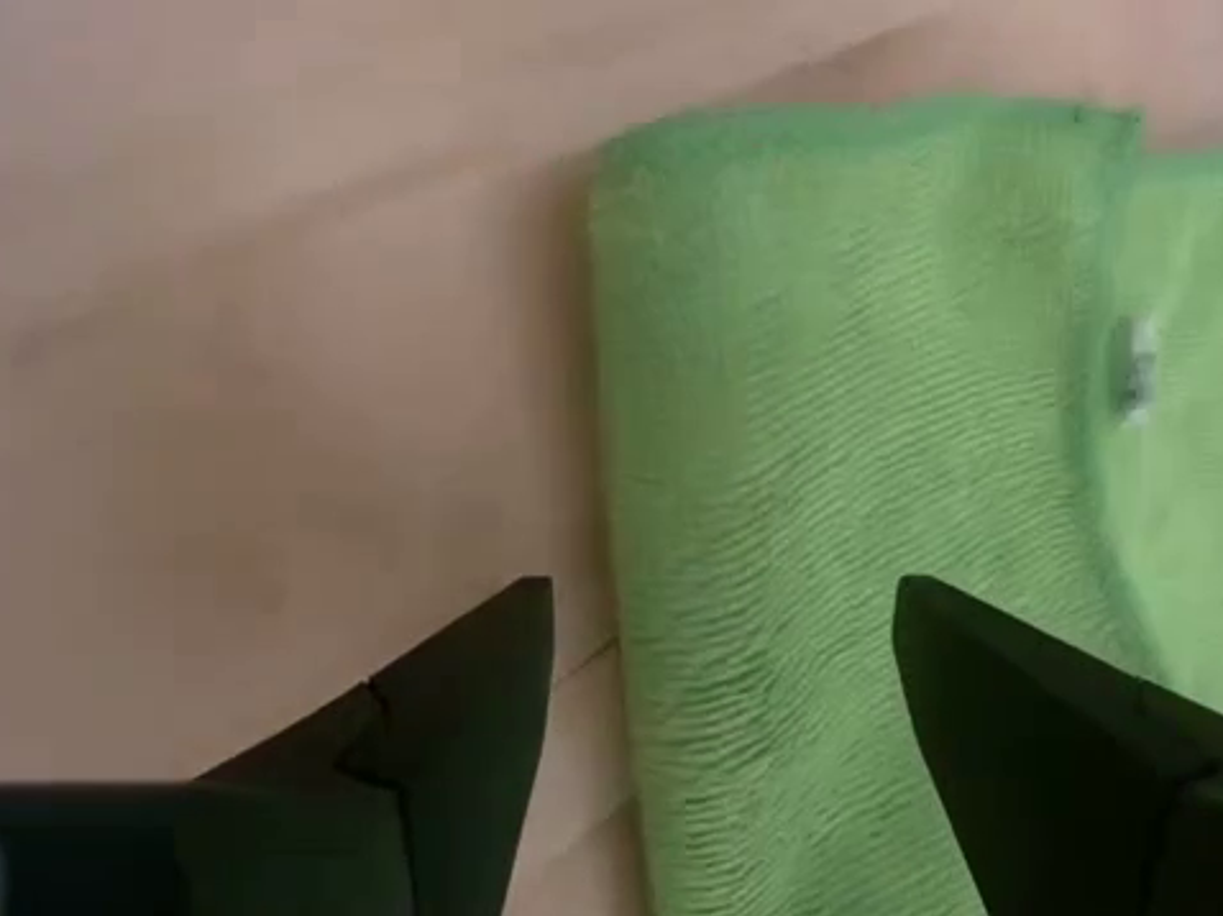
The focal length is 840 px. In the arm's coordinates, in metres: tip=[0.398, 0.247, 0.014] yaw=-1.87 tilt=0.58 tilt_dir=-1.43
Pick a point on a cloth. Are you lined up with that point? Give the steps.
Cloth: pixel (845, 461)
Spot straight below the gripper: (693, 590)
Offset right in the image ~ 0.031 m
Offset up in the image ~ 0.016 m
Image right, in the arm's axes = (cos(yaw), sin(yaw)) = (cos(-1.87), sin(-1.87)) = (-0.295, -0.956)
Image up, in the arm's axes = (-sin(yaw), cos(yaw)) = (0.956, -0.295)
Move = offset right * image right + offset up * image up = 0.031 * (-0.295, -0.956) + 0.016 * (0.956, -0.295) = (0.006, -0.034) m
New position = tip + move = (0.398, 0.247) + (0.006, -0.034) = (0.404, 0.213) m
Length of the move = sqrt(0.006**2 + (-0.034)**2) = 0.035 m
Lined up (within 0.02 m)? 0.035 >= 0.02, so no
